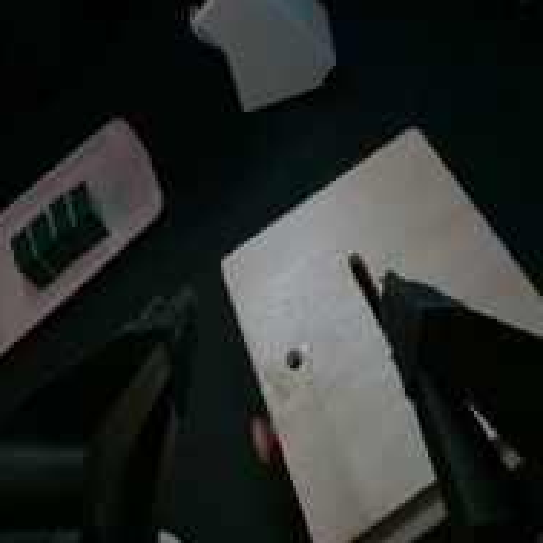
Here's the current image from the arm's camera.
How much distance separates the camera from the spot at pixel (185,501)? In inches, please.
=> Around 14.1 in
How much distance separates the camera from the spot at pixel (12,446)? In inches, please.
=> Around 2.9 in
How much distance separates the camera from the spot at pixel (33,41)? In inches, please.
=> Around 23.7 in
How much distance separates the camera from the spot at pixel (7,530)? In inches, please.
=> Around 2.8 in
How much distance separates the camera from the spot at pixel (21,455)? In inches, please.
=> Around 2.9 in
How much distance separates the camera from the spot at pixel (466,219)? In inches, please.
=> Around 10.5 in
